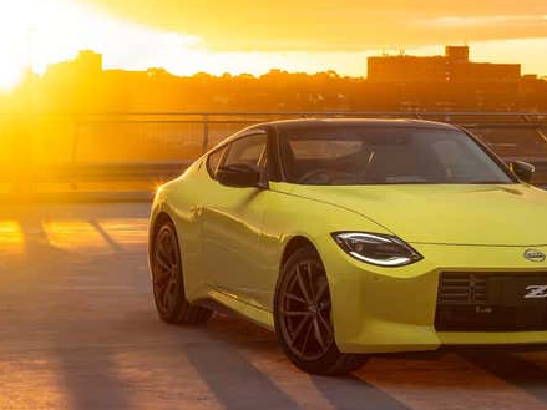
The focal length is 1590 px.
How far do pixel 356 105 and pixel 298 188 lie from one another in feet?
96.5

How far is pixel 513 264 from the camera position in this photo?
7.84 m

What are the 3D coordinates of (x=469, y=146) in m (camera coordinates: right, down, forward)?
(1.21, -0.36, 9.86)

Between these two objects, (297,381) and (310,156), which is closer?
(297,381)

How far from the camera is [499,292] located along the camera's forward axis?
25.8ft

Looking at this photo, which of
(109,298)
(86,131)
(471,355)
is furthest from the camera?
(86,131)

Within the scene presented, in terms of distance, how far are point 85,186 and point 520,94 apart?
2242cm

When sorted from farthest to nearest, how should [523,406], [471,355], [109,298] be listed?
[109,298]
[471,355]
[523,406]

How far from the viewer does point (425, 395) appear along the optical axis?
7.67m

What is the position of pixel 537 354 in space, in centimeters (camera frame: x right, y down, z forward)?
(150, 85, 902)

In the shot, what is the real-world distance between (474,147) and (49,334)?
9.42 ft

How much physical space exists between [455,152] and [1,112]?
2159 centimetres

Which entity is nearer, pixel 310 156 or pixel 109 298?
pixel 310 156

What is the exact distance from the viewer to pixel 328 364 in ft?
26.7

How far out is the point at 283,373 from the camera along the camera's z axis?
8332mm

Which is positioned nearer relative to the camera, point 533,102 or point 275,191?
point 275,191

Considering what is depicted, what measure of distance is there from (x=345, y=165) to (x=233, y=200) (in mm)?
729

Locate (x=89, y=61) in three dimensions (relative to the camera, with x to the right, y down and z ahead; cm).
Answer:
(-727, -565, 6295)

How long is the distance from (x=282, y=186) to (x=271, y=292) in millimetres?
666

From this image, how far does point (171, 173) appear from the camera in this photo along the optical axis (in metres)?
28.3

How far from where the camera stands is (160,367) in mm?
8589

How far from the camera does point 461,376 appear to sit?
8241 mm

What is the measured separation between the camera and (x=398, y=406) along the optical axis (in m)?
7.37
